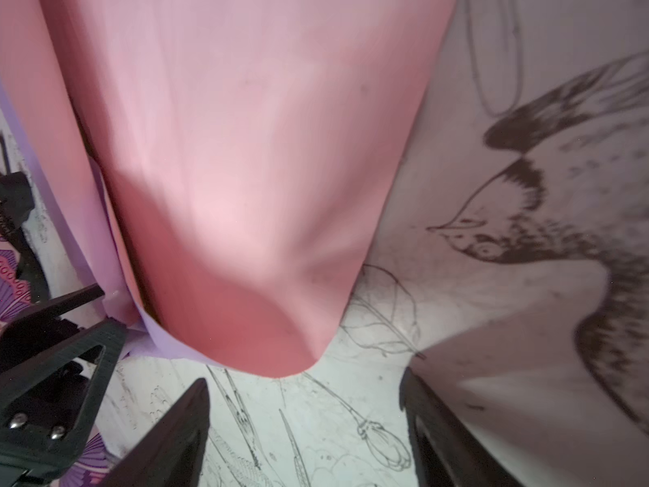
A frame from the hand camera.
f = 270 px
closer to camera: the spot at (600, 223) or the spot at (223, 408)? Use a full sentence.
Of the spot at (600, 223) and the spot at (223, 408), the lower depth value goes to the spot at (600, 223).

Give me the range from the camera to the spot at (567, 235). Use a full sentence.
In camera coordinates, the spot at (567, 235) has a depth of 2.7 inches.

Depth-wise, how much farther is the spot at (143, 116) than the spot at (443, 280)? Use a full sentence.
The camera's distance to the spot at (143, 116) is greater than its distance to the spot at (443, 280) by 1.8 inches.

